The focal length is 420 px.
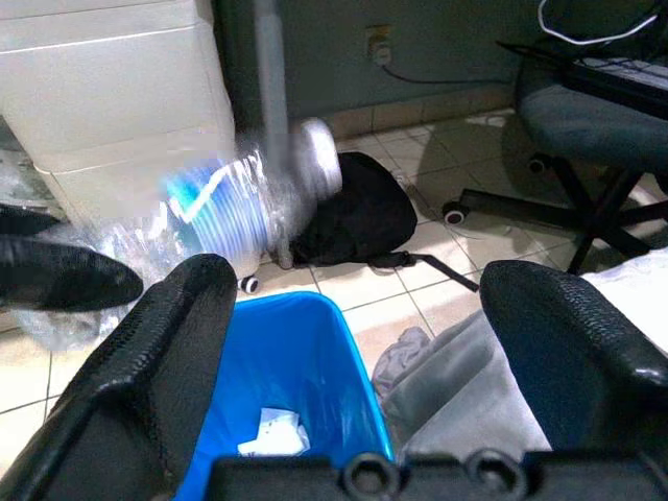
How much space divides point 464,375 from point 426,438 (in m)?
0.073

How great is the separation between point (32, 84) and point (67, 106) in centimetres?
4.2

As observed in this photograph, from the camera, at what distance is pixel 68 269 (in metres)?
0.156

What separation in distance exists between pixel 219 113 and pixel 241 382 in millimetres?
405

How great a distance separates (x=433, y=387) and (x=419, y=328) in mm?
405

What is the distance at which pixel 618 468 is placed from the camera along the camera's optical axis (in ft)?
0.160

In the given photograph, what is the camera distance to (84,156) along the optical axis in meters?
0.615

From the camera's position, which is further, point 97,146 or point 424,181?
point 424,181

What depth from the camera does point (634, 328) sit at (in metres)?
0.066

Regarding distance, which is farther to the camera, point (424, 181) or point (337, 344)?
point (424, 181)

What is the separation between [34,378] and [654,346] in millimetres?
1015

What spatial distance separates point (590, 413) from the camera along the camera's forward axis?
2.56 inches

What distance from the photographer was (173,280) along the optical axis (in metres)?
0.081

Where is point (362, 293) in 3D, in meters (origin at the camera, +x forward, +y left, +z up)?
(0.923, -0.063, -0.105)

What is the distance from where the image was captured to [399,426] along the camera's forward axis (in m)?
0.487

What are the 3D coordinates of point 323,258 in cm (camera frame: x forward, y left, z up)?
(93.0, 2.3, -2.7)

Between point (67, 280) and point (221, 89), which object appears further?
point (221, 89)

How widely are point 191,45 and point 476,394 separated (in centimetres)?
53.2

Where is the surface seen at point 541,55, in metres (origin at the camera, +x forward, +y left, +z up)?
(0.798, -0.394, 0.360)

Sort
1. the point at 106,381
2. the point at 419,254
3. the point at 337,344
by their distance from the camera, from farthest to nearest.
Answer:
the point at 419,254, the point at 337,344, the point at 106,381

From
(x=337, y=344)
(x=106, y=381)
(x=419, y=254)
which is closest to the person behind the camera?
(x=106, y=381)

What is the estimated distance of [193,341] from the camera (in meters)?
0.073

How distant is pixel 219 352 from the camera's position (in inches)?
3.55
